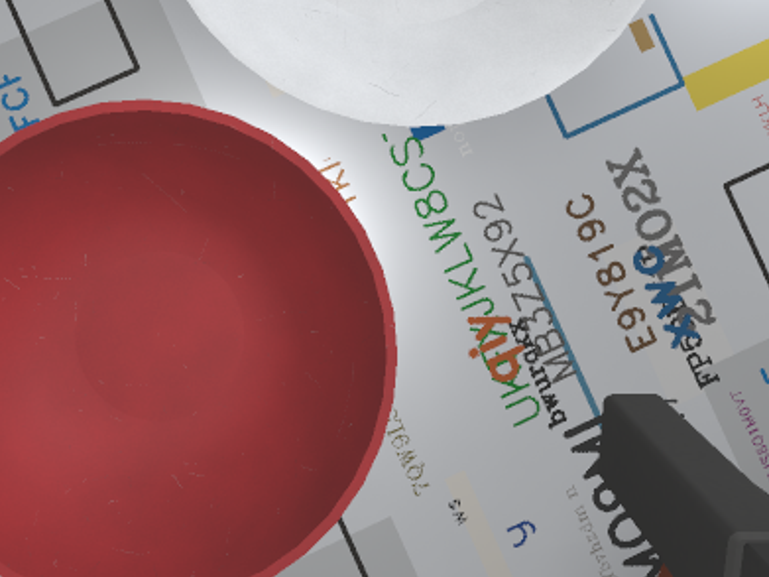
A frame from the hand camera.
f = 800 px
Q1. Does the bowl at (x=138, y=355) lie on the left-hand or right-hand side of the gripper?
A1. left

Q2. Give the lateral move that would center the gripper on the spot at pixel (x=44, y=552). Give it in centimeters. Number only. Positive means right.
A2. -5.8

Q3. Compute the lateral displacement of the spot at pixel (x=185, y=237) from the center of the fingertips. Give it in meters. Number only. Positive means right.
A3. -0.024

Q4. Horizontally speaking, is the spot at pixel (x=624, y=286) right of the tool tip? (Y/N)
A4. Y

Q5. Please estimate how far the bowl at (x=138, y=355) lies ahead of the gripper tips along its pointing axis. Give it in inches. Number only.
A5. 5.9

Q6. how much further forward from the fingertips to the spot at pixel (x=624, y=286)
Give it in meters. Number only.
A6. 0.166

